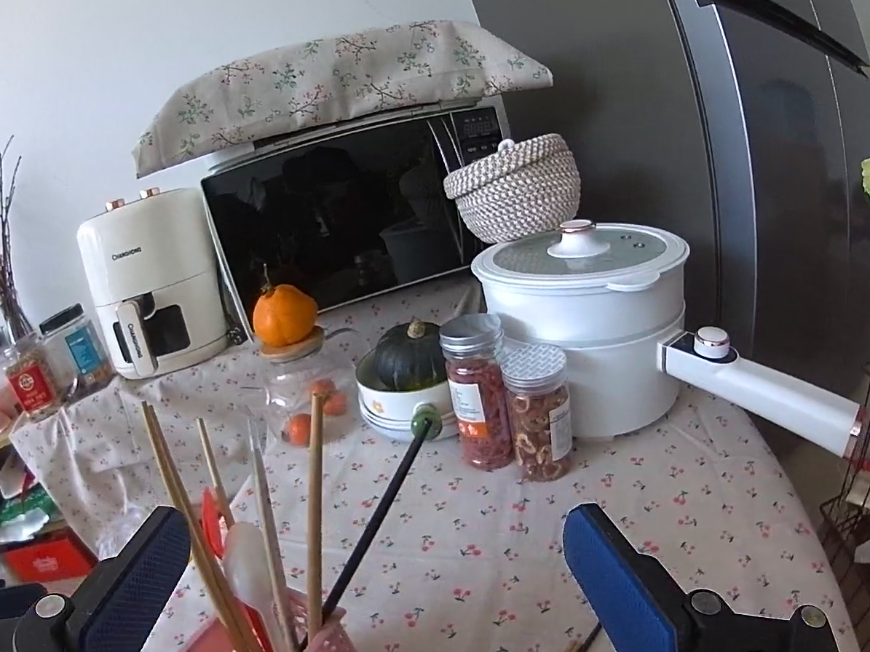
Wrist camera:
The squash at x=285, y=313 is roughly 8 centimetres across.
Ranking the white electric pot at x=600, y=291 and the squash at x=285, y=313 by depth, the farther comes out as the squash.
